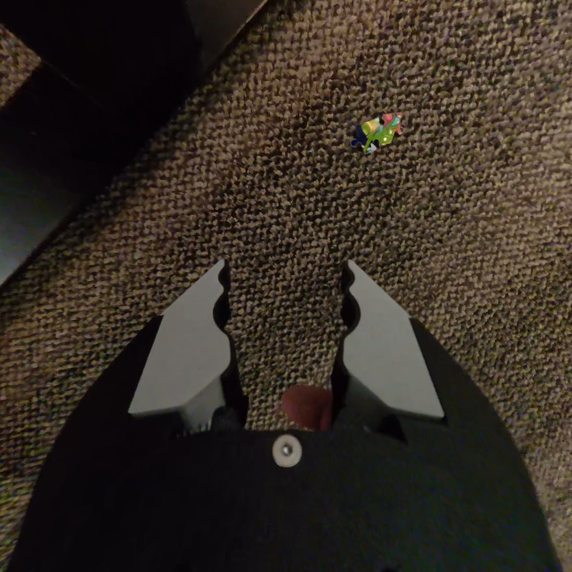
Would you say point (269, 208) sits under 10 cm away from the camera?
no
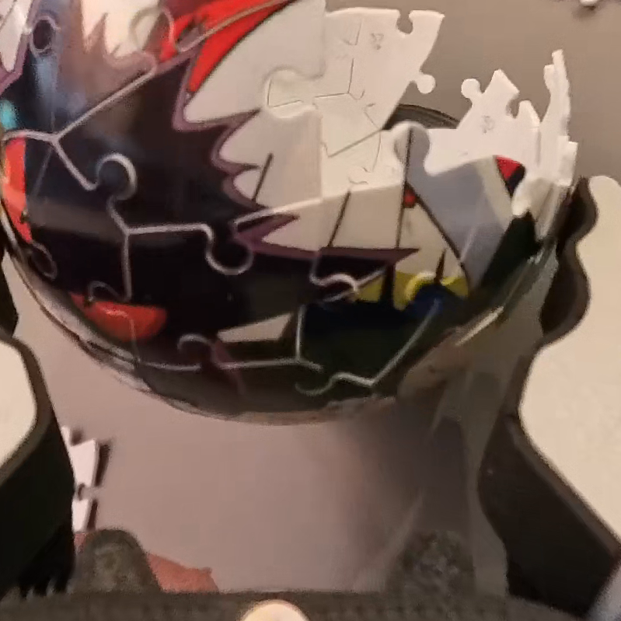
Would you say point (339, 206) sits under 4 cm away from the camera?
no
